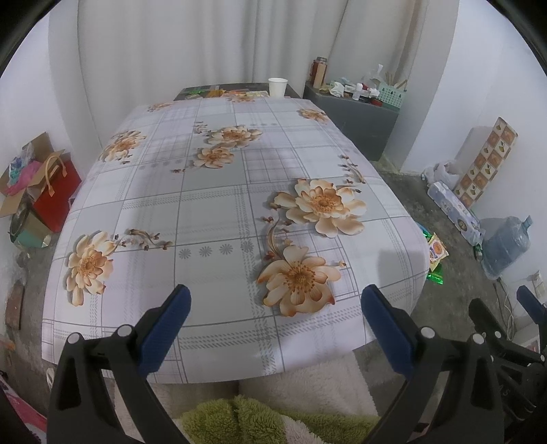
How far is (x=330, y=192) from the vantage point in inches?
12.01

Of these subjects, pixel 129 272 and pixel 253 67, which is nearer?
pixel 129 272

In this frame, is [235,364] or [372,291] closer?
[372,291]

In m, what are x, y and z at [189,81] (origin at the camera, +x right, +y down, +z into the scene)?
(-0.436, -0.767, 0.827)

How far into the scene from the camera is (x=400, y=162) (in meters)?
1.20

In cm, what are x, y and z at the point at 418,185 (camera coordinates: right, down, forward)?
(101.7, -30.5, 119.0)

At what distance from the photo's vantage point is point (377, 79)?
2.892 feet

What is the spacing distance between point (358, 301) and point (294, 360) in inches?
3.71

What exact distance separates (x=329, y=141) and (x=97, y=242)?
452mm

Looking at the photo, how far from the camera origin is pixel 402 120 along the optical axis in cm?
106.3

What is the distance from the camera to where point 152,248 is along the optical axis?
0.22 metres

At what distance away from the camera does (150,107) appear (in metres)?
0.53

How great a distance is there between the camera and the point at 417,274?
24.3 centimetres

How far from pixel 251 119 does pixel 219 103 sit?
0.16m

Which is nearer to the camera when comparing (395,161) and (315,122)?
(315,122)

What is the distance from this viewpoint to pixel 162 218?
0.25m

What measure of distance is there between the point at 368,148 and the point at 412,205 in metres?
0.45

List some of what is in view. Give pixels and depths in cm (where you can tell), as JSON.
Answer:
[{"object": "white curtain", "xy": [205, 41]}, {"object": "floral tablecloth", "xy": [212, 205], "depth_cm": 27.2}]
